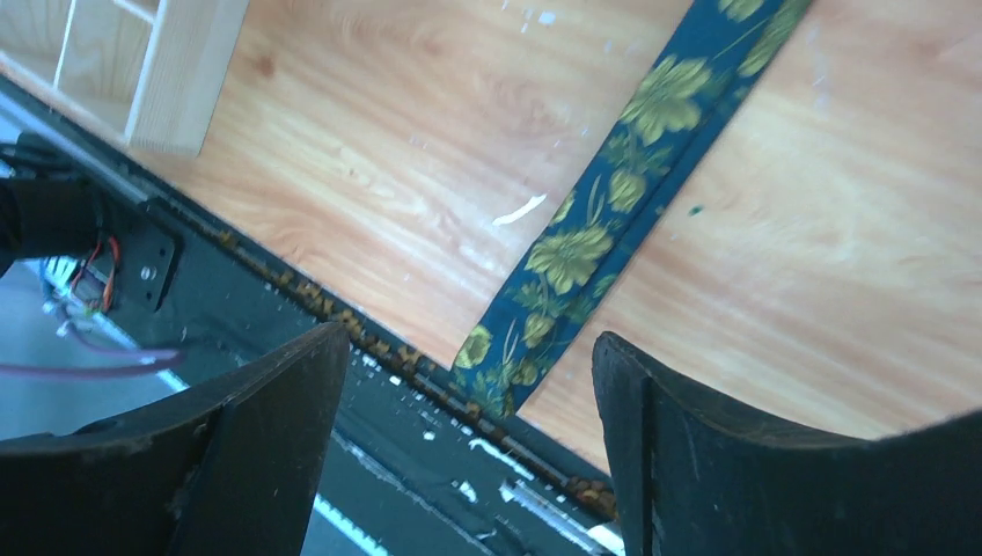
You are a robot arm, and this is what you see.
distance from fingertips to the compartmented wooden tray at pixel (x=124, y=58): 38.0 cm
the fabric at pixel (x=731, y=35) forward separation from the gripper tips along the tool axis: 15.4 cm
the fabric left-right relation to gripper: Right
